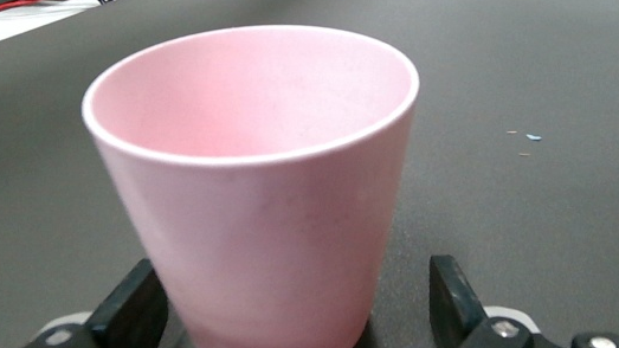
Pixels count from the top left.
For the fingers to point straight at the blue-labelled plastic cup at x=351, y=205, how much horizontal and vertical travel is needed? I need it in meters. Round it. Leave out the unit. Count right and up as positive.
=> No blue-labelled plastic cup visible.
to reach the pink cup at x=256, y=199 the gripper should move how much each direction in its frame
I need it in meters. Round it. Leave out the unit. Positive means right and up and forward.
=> +0.00, +0.05, -0.08
